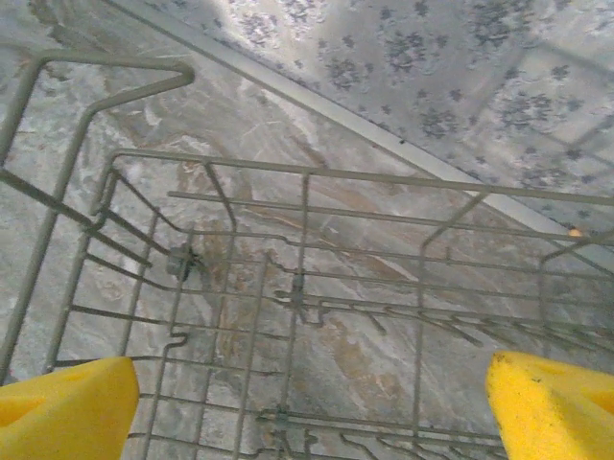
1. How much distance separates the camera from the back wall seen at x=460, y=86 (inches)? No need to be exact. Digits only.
13
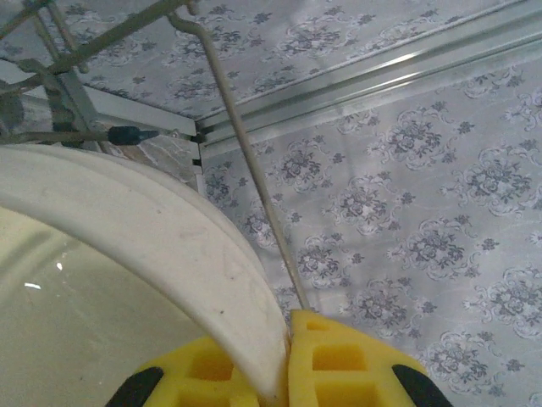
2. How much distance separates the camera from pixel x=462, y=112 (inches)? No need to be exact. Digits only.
13
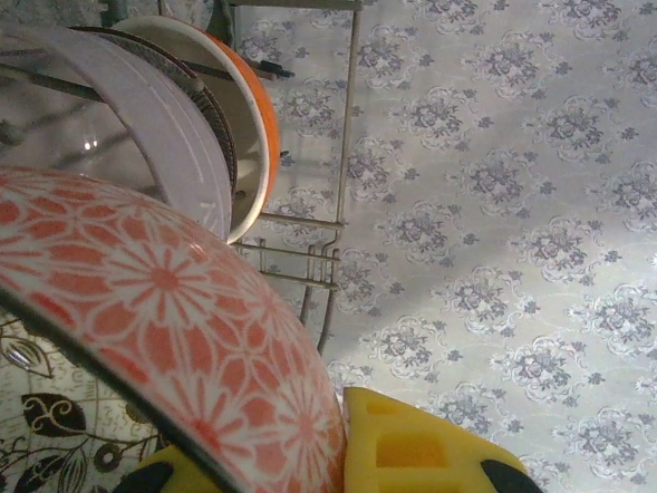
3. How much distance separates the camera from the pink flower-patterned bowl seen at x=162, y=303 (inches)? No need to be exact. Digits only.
2
